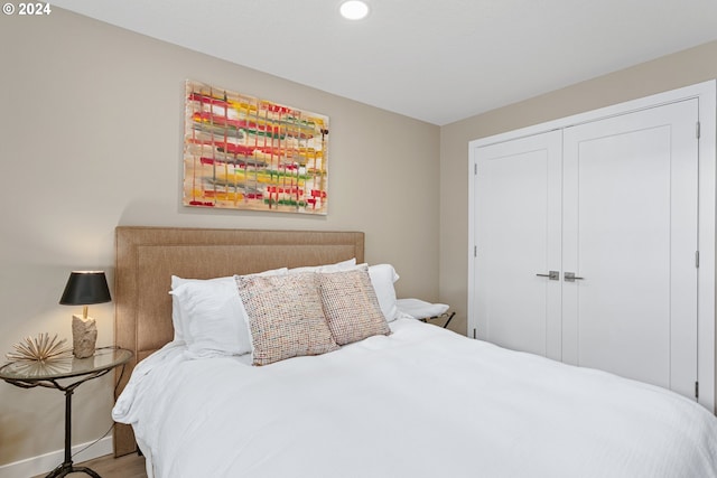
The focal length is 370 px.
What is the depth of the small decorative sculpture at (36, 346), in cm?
186.1
